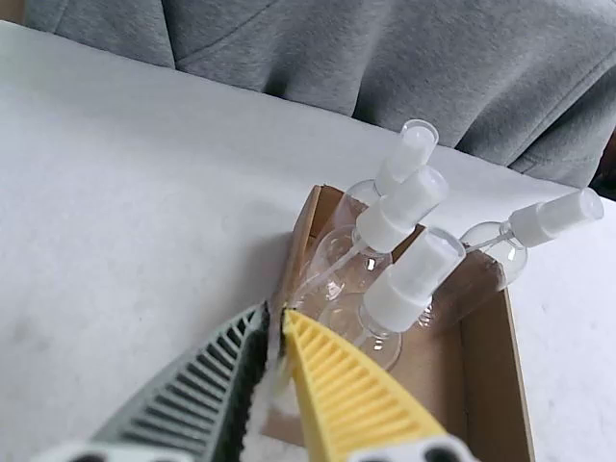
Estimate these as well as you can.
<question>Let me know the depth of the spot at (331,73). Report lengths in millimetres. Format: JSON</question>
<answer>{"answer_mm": 402}</answer>
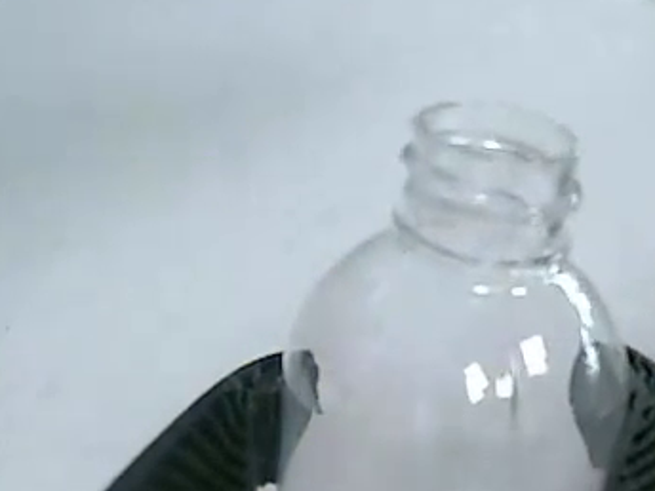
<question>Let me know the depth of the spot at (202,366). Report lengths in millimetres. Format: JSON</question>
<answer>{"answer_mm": 270}</answer>
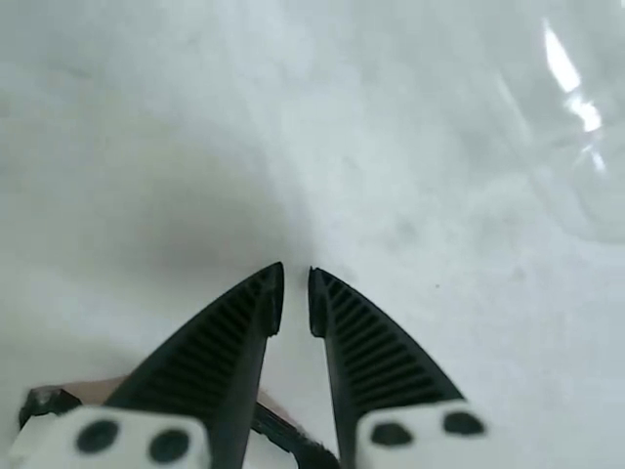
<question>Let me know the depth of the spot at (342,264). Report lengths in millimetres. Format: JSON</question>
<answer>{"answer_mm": 155}</answer>
